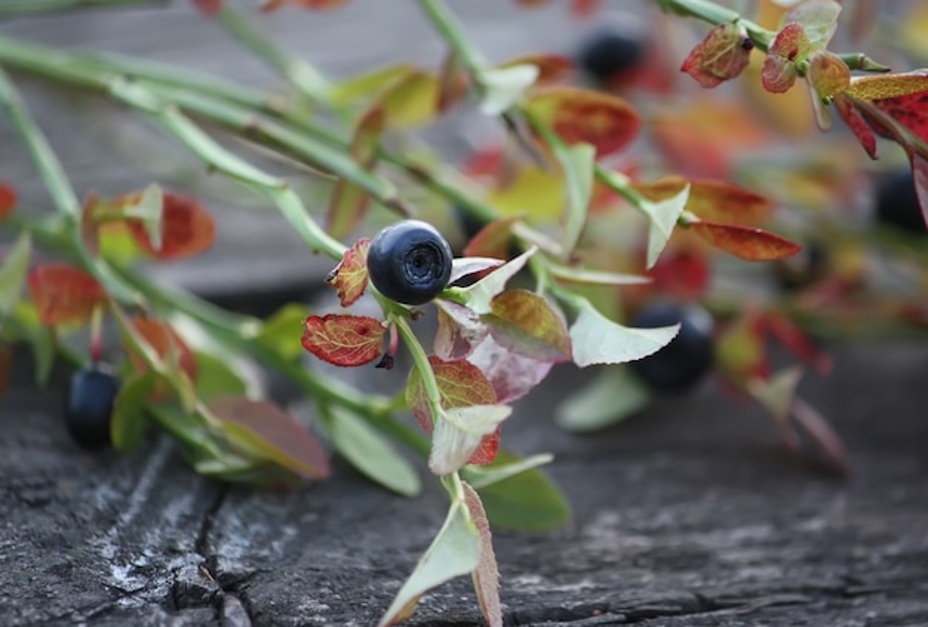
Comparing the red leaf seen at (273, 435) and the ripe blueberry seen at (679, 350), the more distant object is the ripe blueberry.
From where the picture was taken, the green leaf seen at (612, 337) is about 0.140 m away.
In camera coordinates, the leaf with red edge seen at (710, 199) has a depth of 0.153 m.
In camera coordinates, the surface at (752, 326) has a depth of 0.188 m.
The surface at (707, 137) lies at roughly 0.213 m from the camera.
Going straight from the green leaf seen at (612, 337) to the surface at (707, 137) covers 0.078 m.
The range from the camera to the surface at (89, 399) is 0.163 m.
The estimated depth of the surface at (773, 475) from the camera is 0.182 m.
